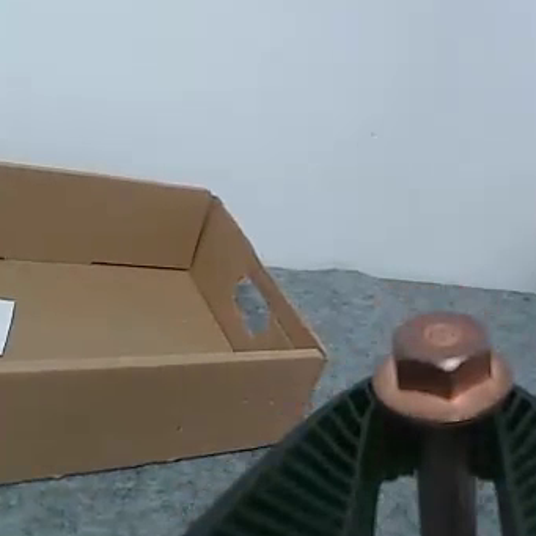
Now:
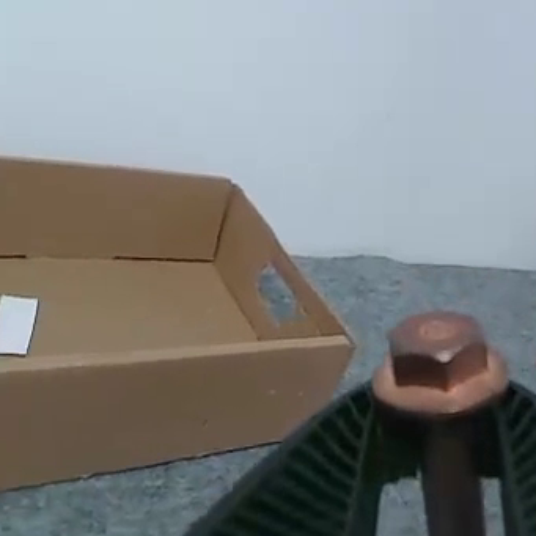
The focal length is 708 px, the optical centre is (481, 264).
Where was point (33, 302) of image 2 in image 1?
[9, 304]
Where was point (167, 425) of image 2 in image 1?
[141, 429]
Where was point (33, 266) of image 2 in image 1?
[10, 268]
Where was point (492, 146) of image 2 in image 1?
[469, 169]
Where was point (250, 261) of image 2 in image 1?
[227, 272]
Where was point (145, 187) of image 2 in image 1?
[126, 195]
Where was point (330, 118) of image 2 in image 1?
[312, 135]
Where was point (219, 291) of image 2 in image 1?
[194, 300]
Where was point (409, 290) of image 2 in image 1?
[382, 305]
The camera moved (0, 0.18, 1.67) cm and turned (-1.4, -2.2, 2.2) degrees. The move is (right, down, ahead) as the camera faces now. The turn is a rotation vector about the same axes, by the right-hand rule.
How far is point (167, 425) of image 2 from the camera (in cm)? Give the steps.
In image 1: (141, 429)
Lens distortion: small
With the camera's turn undone = (141, 429) rotated by (1.4, 2.2, -2.2) degrees = (182, 420)
Shift in x = 182 - 167 = 15 px
Pixels from centre = 182 - 481 = -299 px
Depth = (focal length * move right - pixels from centre * move ahead) / shift = (708 * 0 - (-299) * 1.67) / 15 = (0 - (-499.33)) / 15 = 499.33 / 15 = 33.3 cm
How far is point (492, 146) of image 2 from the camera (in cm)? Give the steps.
In image 1: (469, 169)
Lens distortion: small
With the camera's turn undone = (469, 169) rotated by (1.4, 2.2, -2.2) degrees = (492, 151)
Shift in y = 151 - 146 = 5 px, too small to triangulate
Estimated depth: about 61.8 cm
